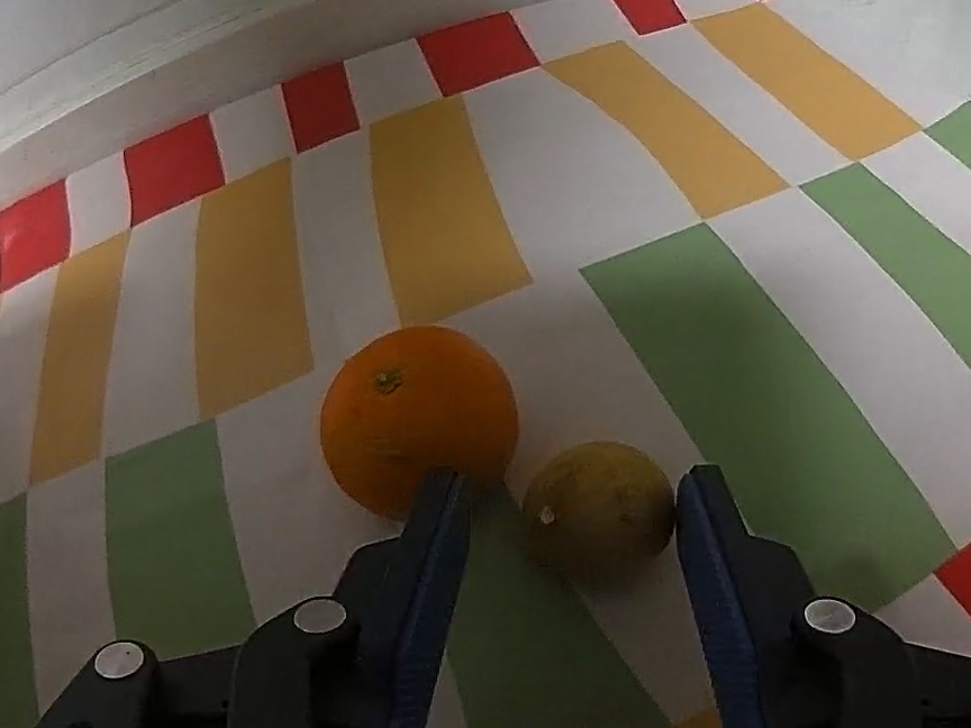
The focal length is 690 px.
Starting your eye at the dull yellow-green fruit at [599, 511] in the image and moving it to the orange at [419, 418], does your gaze move left or right? left
A horizontal scan of the image sees the orange at [419, 418] before the dull yellow-green fruit at [599, 511]. At which edge, left or right, does the scan finish? right
